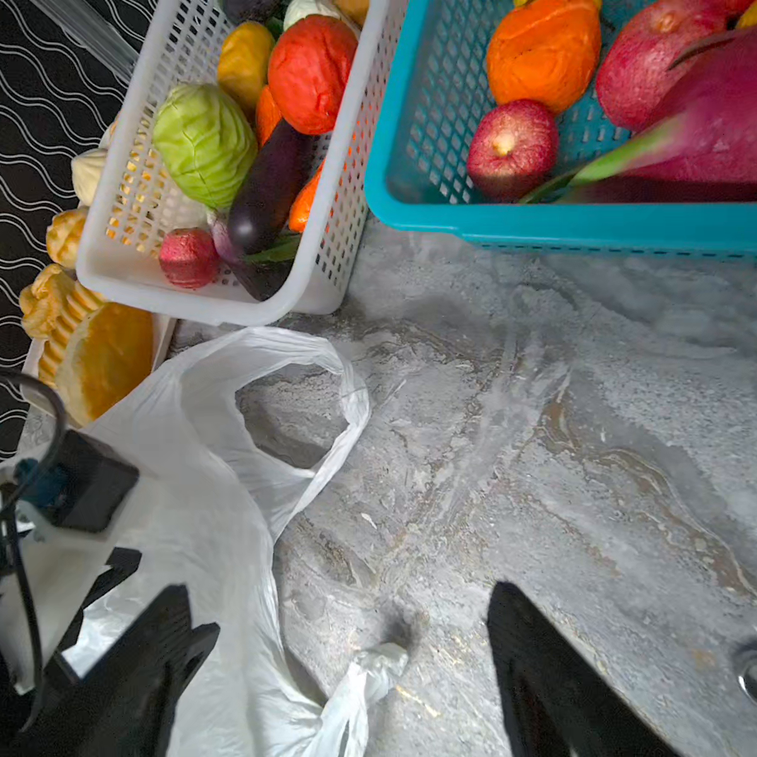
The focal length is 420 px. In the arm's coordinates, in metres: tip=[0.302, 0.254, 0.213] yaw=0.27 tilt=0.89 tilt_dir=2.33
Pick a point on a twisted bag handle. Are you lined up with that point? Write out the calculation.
Twisted bag handle: at (378, 658)
Where the gripper would land if it went straight down: (497, 539)
Gap right in the picture ≈ -0.084 m
Gap up in the picture ≈ -0.073 m
Picture right, in the arm's axes = (cos(yaw), sin(yaw)) = (cos(0.27), sin(0.27)) = (0.964, 0.267)
Picture up, in the arm's axes = (-sin(yaw), cos(yaw)) = (-0.267, 0.964)
Move = gap right × picture right + gap up × picture up = -0.084 × (0.964, 0.267) + (-0.073) × (-0.267, 0.964) = (-0.061, -0.093) m
Target = tip + move = (0.302, 0.254) + (-0.061, -0.093) = (0.241, 0.161) m
Distance to move = √((-0.061)² + (-0.093)²) = 0.111 m
Lined up (within 0.02 m)? 0.111 ≥ 0.02, so no
